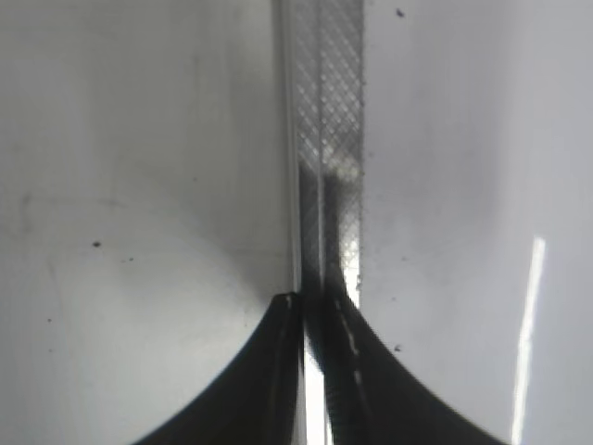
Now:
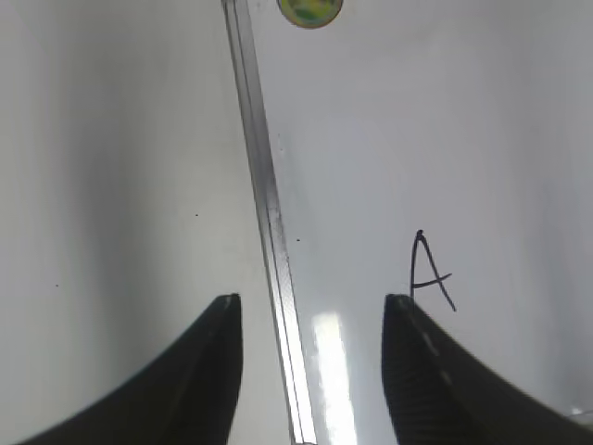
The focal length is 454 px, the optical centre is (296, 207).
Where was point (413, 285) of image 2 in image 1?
out of view
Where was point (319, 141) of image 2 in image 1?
[528, 45]
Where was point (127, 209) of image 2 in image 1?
out of view
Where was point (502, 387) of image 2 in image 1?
on the gripper
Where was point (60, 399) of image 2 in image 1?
out of view
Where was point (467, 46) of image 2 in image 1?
out of view
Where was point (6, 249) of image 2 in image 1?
out of view
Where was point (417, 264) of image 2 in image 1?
out of view
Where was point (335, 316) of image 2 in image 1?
out of view
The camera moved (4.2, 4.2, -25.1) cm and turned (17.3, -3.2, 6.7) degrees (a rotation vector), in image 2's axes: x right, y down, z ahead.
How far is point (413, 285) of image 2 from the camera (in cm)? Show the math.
In image 1: out of view, so can't triangulate
Depth ~ 37.8 cm
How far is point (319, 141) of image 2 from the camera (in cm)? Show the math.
In image 1: (528, 45)
Lens distortion: small
With the camera's turn undone = (528, 45) rotated by (-17.3, 3.2, -6.7) degrees = (532, 160)
Parallax in x = 532 - 319 = 213 px
Pixels from centre = 532 - 296 = 236 px
Depth = (focal length * move right - pixels from centre * move ahead) / parallax = (454 * 4.2 - 236 * (-25.1)) / 213 = (1906.8 - (-5923.6)) / 213 = 7830.4 / 213 = 36.8 cm
